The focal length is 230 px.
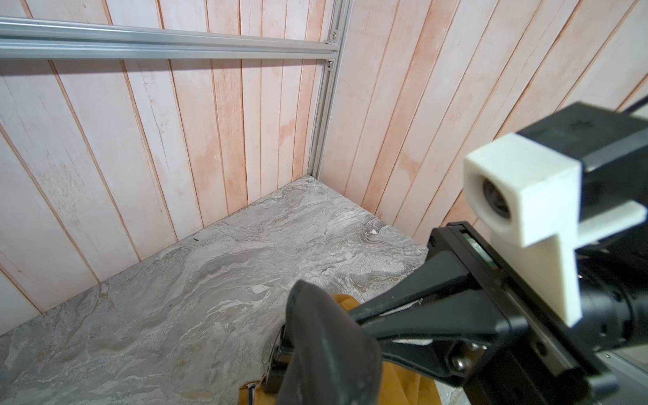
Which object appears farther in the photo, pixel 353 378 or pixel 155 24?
pixel 155 24

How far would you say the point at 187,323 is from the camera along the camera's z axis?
39.9 cm

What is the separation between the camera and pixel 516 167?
79mm

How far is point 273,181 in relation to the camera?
2.297 feet

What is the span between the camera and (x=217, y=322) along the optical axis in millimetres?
411

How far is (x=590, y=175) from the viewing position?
0.233 ft

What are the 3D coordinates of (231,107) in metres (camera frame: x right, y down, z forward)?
(-0.192, -0.183, 0.488)

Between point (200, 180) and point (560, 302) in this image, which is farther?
point (200, 180)

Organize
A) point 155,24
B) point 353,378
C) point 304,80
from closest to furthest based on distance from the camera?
point 353,378, point 155,24, point 304,80

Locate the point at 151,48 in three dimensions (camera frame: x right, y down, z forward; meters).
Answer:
(-0.237, -0.197, 0.322)

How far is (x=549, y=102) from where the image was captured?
1.527ft

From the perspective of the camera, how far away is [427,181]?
2.122ft

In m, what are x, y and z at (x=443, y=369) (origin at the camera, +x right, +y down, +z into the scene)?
(0.060, 0.078, 0.116)

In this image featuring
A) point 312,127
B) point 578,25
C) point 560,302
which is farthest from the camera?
point 312,127

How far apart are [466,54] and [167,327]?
759 millimetres

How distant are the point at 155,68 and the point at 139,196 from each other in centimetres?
20.6

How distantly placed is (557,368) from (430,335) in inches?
1.75

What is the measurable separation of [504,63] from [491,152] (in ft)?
1.797

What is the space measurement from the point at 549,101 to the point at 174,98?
693 millimetres

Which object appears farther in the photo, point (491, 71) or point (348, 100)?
point (348, 100)

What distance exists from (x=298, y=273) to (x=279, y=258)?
0.057 metres

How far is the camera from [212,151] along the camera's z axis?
0.493 metres

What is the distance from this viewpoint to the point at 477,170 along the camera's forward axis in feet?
0.288
